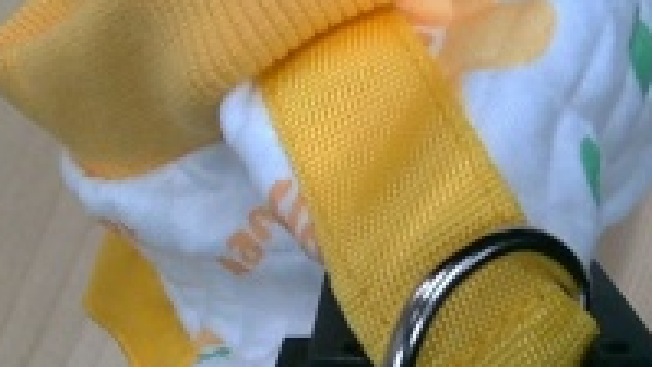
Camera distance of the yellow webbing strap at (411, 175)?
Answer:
It's roughly 7.8 centimetres from the lens.
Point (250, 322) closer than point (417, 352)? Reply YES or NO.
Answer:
NO.
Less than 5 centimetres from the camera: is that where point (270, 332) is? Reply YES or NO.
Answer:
NO.
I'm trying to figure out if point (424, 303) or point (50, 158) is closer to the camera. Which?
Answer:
Should be point (424, 303).
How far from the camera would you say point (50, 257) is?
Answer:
Point (50, 257) sits about 21.5 centimetres away.
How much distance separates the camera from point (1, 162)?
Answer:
22.4 centimetres from the camera.
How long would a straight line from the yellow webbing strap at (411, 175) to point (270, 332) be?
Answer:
That's roughly 5.3 centimetres.
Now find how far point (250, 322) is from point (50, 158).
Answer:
12.6 centimetres
